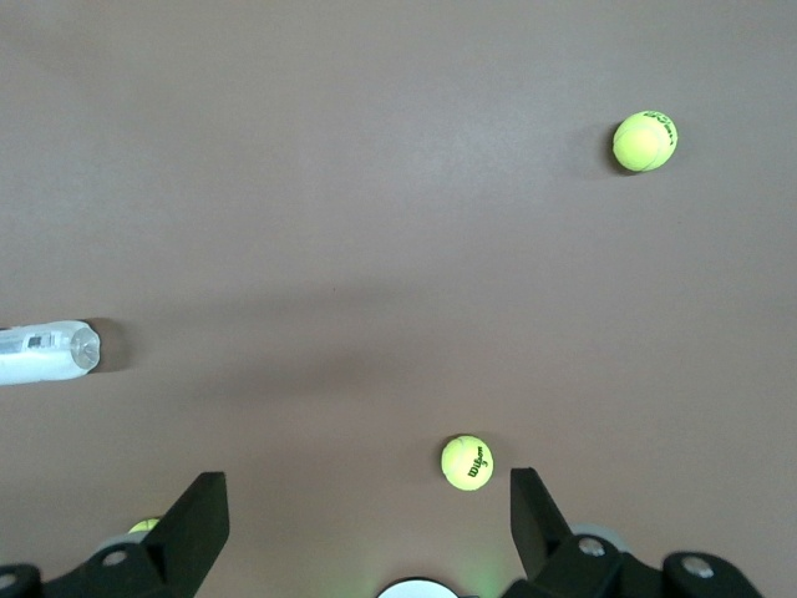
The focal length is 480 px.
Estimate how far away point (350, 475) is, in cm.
68.5
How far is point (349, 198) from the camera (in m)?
0.607
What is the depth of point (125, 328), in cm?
64.5
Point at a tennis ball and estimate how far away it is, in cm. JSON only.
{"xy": [467, 462], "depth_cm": 62.1}
